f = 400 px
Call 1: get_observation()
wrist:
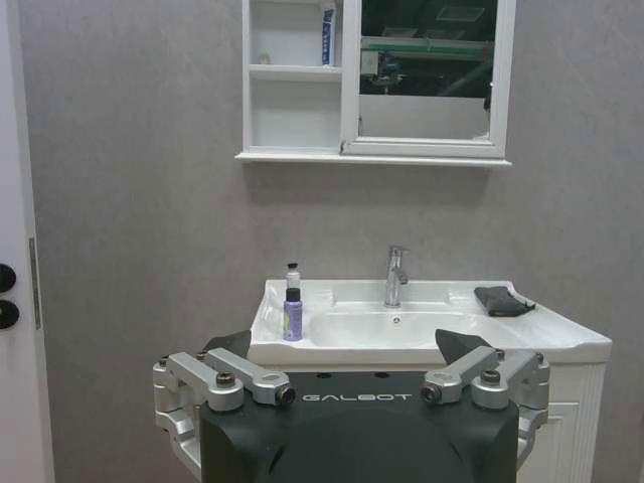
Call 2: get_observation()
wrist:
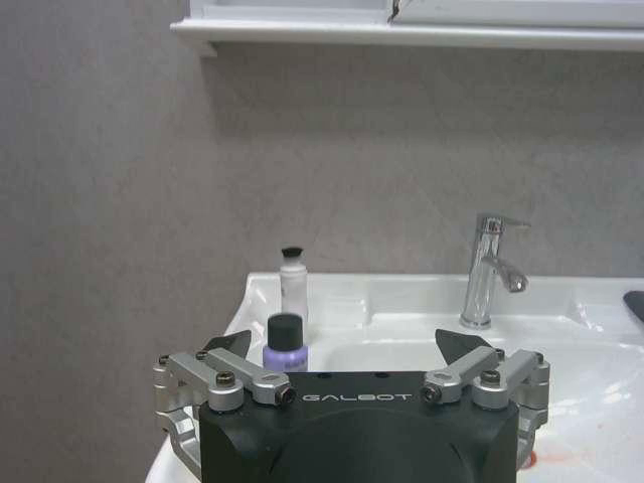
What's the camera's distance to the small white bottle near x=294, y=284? about 0.560 m
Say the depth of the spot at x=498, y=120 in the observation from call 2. about 0.674 m
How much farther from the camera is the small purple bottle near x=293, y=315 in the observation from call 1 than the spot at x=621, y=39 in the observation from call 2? 0.381 m
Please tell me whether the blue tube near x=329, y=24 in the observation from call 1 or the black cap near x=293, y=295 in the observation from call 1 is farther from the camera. the blue tube
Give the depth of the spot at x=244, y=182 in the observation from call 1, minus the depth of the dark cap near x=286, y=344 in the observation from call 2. 0.876 m
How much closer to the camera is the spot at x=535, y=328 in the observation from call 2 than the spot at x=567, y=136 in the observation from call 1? 0.580 m
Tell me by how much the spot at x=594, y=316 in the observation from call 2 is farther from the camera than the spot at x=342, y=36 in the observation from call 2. about 0.156 m
